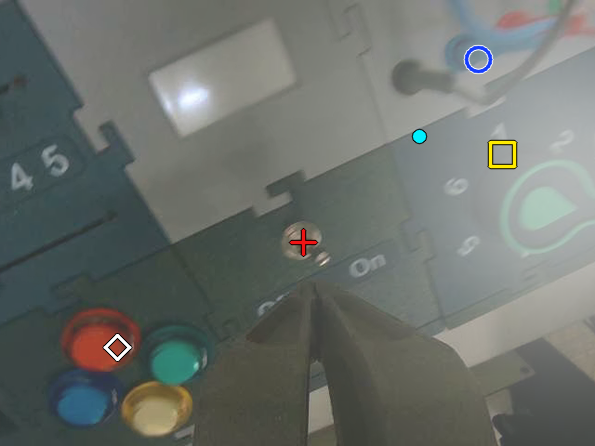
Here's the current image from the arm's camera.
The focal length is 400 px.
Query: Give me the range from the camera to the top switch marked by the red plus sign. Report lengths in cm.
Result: About 17.8 cm.
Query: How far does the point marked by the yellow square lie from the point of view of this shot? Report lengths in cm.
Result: About 18.3 cm.
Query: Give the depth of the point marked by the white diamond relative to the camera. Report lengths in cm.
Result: About 17.3 cm.
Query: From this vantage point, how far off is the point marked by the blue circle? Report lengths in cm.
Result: About 15.0 cm.
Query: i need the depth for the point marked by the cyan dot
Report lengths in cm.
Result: About 17.2 cm.
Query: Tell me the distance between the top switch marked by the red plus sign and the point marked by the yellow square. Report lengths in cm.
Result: About 9.8 cm.
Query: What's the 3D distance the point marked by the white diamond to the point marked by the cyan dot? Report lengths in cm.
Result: About 15.9 cm.
